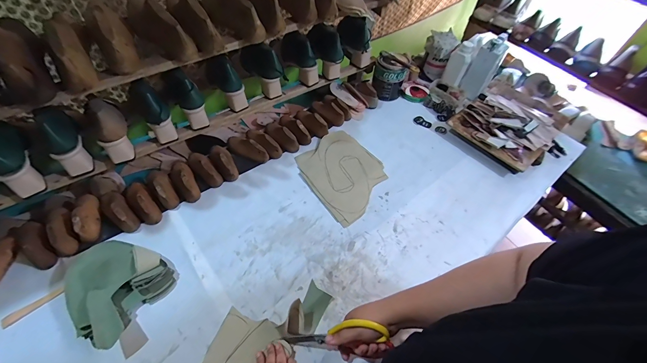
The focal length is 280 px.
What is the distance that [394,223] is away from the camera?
0.74 m

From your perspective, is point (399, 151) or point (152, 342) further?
point (399, 151)

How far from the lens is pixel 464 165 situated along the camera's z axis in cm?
86.0

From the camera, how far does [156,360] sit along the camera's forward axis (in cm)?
53.4

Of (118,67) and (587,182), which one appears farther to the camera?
(587,182)

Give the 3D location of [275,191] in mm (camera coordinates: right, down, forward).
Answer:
(-130, 26, 769)

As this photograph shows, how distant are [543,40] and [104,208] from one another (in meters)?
1.59

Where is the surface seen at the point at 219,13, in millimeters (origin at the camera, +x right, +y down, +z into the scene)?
(-257, -414, 701)

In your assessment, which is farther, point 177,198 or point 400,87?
point 400,87

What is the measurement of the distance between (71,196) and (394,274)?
2.989ft

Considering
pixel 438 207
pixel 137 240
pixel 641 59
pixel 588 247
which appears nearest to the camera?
pixel 588 247

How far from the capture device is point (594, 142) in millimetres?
1125

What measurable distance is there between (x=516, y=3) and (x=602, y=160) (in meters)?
0.76

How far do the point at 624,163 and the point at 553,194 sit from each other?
0.26 meters

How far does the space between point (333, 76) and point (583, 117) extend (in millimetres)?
1032

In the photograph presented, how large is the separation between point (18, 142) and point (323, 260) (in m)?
0.69

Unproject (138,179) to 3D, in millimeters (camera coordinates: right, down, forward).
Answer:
(-621, -7, 954)

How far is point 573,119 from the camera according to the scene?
1089mm

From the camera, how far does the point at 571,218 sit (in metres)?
1.18

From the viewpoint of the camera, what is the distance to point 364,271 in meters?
0.65

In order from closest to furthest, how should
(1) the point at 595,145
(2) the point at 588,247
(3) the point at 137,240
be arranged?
(2) the point at 588,247
(3) the point at 137,240
(1) the point at 595,145

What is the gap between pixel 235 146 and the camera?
0.83 m

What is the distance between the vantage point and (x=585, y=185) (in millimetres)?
1008
